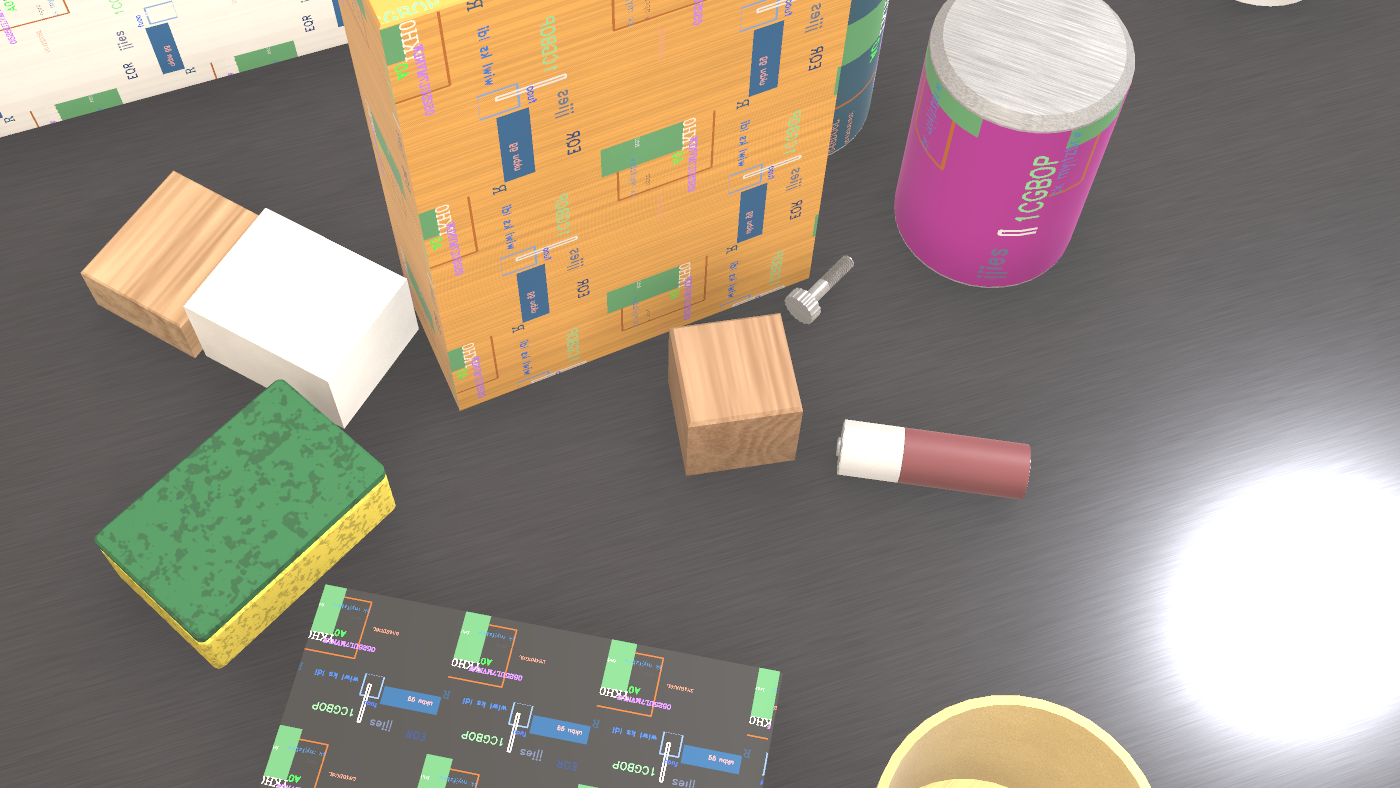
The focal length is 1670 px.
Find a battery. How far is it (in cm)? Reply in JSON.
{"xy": [933, 459], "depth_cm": 61.9}
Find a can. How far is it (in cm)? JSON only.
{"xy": [1009, 134], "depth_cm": 59.0}
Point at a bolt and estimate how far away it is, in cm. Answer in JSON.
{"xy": [810, 298], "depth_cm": 65.9}
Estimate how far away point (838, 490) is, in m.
0.634
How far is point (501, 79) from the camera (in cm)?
49.3
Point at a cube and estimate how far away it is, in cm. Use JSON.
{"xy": [734, 394], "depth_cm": 60.5}
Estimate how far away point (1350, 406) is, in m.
0.658
